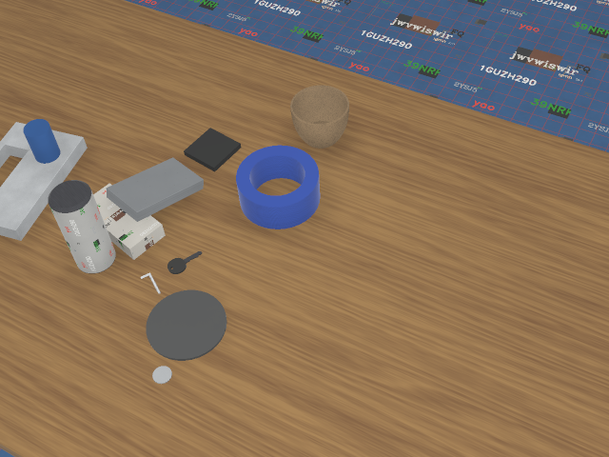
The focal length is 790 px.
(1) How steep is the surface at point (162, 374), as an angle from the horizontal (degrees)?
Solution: 0
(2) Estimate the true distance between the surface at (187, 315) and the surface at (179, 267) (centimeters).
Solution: 7.9
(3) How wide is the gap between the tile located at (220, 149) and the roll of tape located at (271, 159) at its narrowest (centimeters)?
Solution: 5.3
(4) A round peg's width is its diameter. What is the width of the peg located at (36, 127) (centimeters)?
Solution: 3.7
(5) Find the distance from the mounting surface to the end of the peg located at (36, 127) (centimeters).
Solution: 5.4
